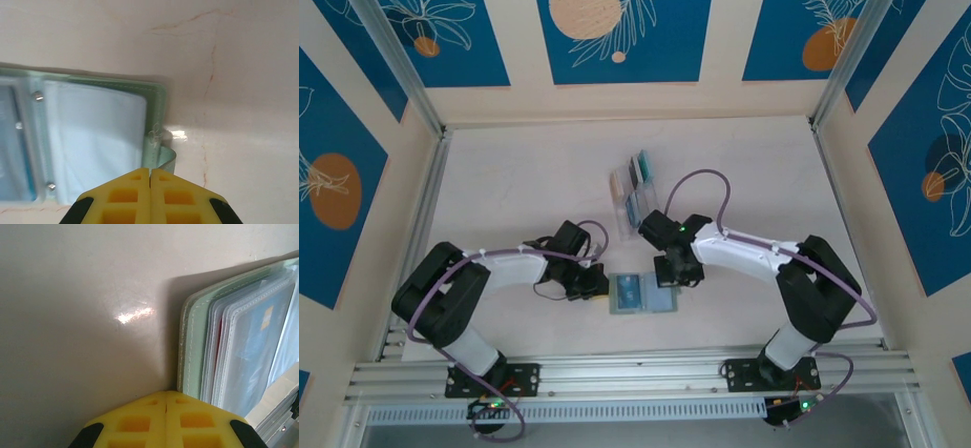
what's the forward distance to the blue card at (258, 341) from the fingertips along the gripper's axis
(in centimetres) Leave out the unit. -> 1.6
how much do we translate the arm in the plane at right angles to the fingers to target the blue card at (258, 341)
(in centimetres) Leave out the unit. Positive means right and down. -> [+4.5, -2.2]
